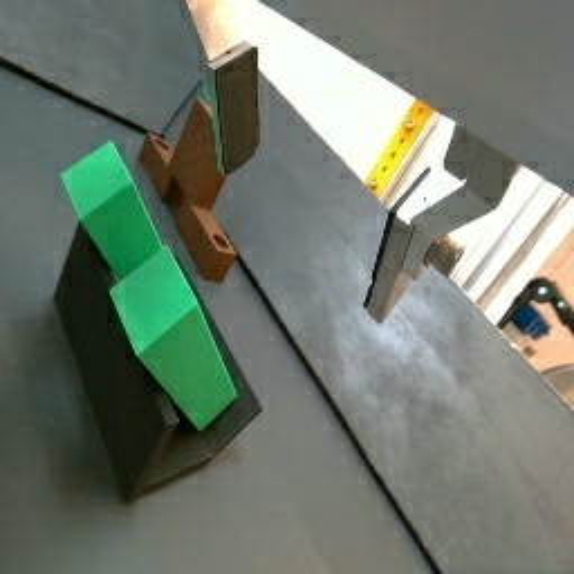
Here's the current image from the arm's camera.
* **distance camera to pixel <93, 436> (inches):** 8
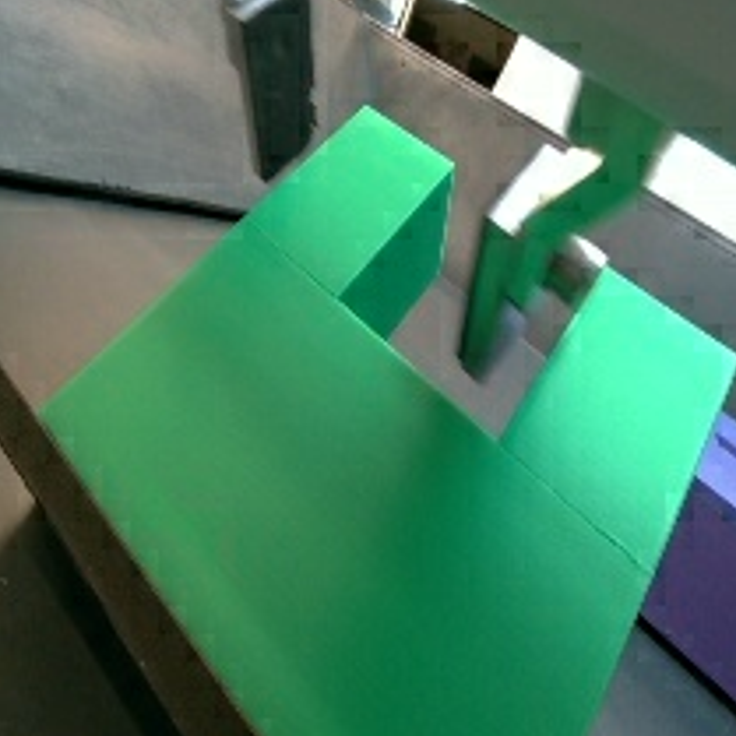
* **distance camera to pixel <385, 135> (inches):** 6
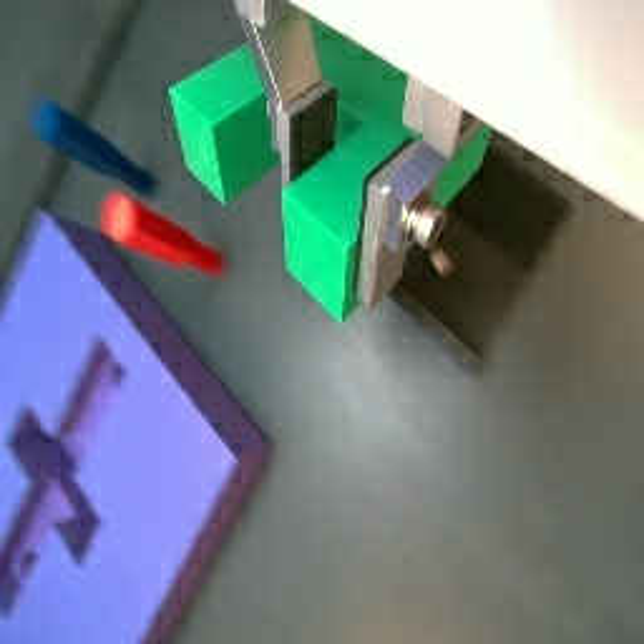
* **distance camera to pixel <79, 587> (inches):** 11
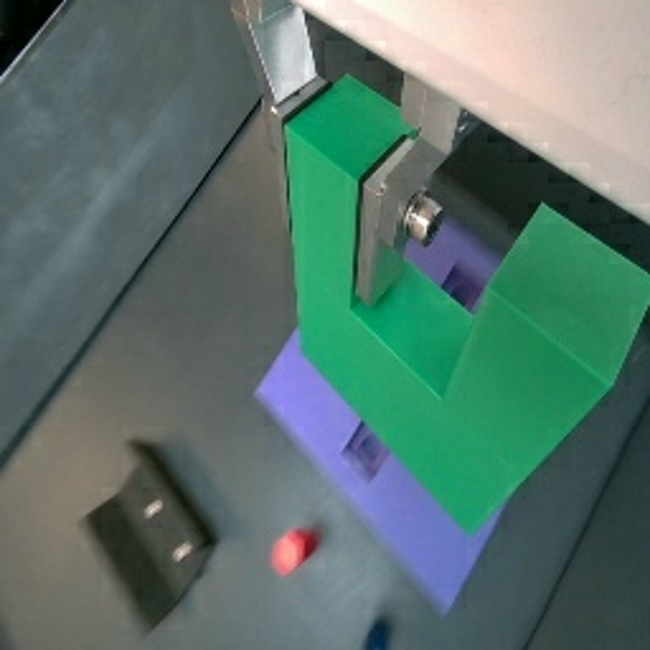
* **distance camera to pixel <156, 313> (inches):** 20
